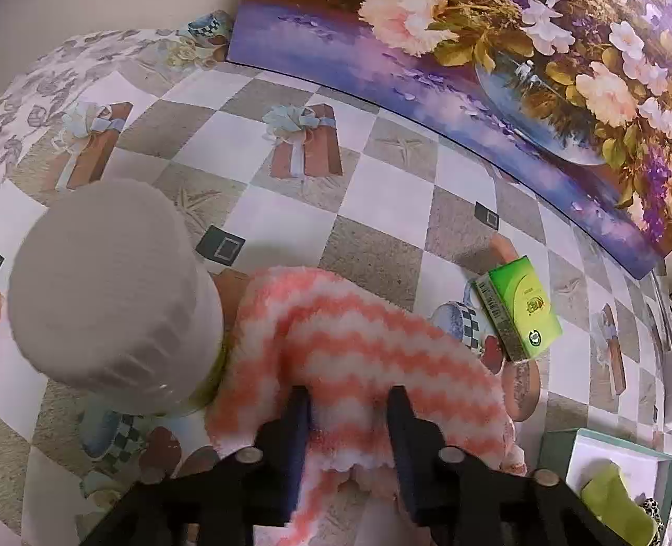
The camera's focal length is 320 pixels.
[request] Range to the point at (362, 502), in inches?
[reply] The camera is 5.1 inches from the point at (362, 502).
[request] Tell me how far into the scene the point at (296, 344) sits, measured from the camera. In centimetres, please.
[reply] About 11.8 centimetres from the camera.
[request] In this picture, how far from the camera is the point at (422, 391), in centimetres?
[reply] It's about 12.8 centimetres away.
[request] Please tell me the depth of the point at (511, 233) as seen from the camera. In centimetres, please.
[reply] 24.2 centimetres, roughly.
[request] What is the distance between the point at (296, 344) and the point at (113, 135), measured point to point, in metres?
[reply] My estimate is 0.222 metres.
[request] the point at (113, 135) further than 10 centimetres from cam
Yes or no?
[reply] Yes.
